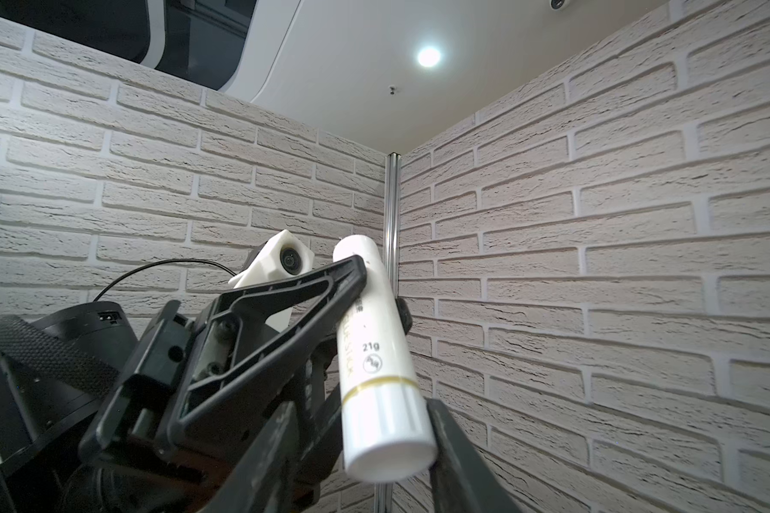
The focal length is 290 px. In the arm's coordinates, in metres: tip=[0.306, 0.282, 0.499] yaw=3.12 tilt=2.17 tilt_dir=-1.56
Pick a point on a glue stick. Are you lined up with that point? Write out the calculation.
Glue stick: pixel (390, 446)
Spot straight below the gripper: (364, 418)
Offset right in the picture ≈ 0.007 m
Offset up in the picture ≈ -0.024 m
Picture right, in the arm's axes = (cos(yaw), sin(yaw)) = (cos(3.12), sin(3.12)) = (-1.000, 0.022)
Picture up, in the arm's axes = (-sin(yaw), cos(yaw)) = (-0.022, -1.000)
Move = offset right * picture right + offset up * picture up = 0.007 * (-1.000, 0.022) + (-0.024) * (-0.022, -1.000) = (-0.006, 0.024) m
Goal = tip + move = (0.306, 0.282) + (-0.006, 0.024) = (0.300, 0.306) m
Length of the move = sqrt((-0.006)^2 + 0.024^2) = 0.025 m
Lined up (within 0.02 m)? 0.025 >= 0.02, so no
